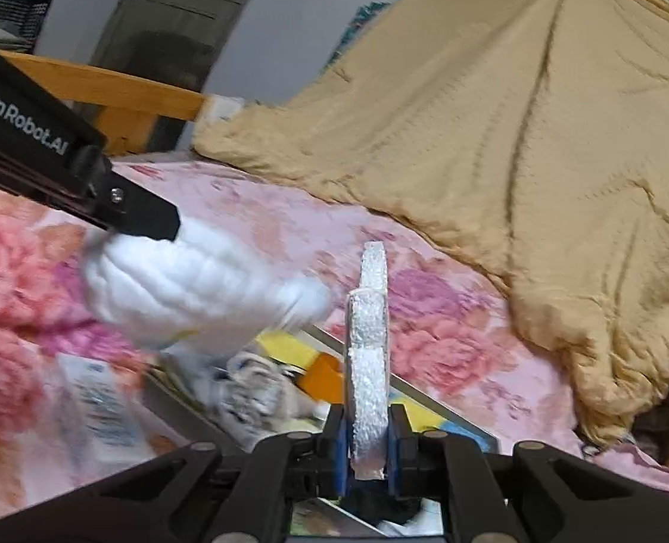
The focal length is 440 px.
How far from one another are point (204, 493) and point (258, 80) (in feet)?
5.25

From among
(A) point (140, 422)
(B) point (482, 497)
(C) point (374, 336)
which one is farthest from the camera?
(A) point (140, 422)

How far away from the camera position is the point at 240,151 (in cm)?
81.1

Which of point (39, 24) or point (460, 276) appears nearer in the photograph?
point (460, 276)

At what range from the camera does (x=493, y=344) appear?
26.93 inches

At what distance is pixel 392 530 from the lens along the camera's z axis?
31.6 cm

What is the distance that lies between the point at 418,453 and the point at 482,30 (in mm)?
1243

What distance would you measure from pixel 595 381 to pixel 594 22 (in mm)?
989

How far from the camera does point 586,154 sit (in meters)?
0.89

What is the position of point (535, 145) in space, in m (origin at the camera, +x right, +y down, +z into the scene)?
(0.447, -0.293, 0.899)

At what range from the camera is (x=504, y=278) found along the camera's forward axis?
762mm

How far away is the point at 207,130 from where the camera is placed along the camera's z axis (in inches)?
31.60

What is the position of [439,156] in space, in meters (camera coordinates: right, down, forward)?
(0.220, -0.246, 0.902)

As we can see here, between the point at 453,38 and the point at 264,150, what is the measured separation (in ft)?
2.13

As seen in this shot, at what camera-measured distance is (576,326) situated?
2.052 ft

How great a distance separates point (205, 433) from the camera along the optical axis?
330mm

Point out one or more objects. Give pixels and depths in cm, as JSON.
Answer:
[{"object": "tan quilt", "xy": [569, 147], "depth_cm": 89.6}, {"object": "cloth", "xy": [193, 290], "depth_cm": 16.1}]

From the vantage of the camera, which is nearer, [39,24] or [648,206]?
[648,206]
